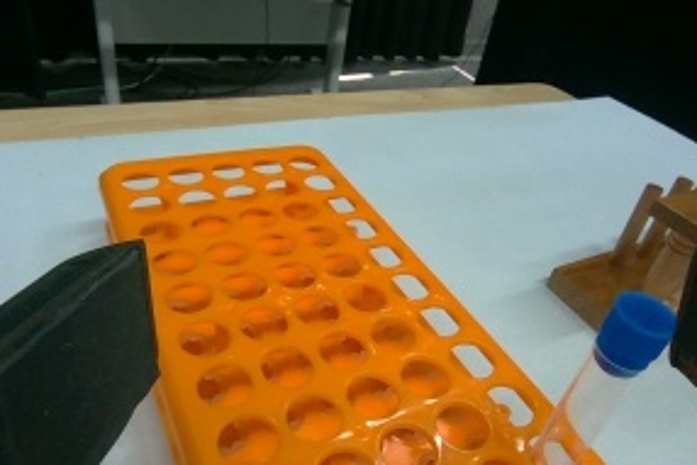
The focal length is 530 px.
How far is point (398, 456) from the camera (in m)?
0.173
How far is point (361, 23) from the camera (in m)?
2.375
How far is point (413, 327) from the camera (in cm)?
21.3
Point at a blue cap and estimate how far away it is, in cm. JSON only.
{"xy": [637, 329], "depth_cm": 13.1}
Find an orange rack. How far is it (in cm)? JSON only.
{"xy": [357, 415], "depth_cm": 17.6}
